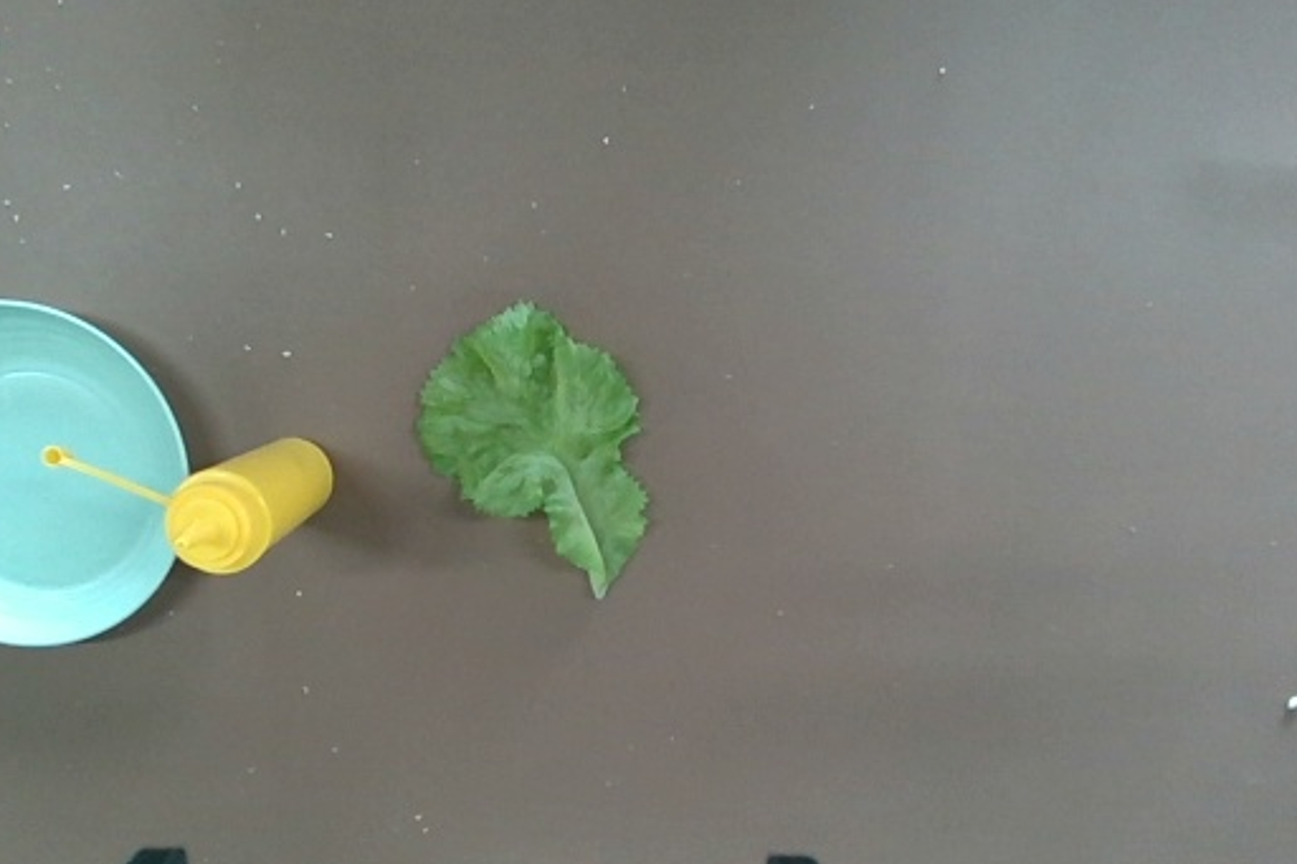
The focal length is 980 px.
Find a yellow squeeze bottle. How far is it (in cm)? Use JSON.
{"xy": [241, 508], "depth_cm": 42.9}
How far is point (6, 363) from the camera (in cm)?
55.6
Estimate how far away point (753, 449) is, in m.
0.57
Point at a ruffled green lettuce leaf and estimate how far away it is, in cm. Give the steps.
Position in the image: (540, 439)
Edge pixels: (442, 360), (648, 508)
Size in pixels = sqrt((648 - 442)^2 + (508 - 360)^2) = 254 px
Real size ≈ 14.5 cm
Distance = focal length * real size / size in pixels = 980 * 14.5 / 254 = 55.9 cm
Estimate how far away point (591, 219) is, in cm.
54.6
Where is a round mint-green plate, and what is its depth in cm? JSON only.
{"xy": [8, 472], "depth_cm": 57.2}
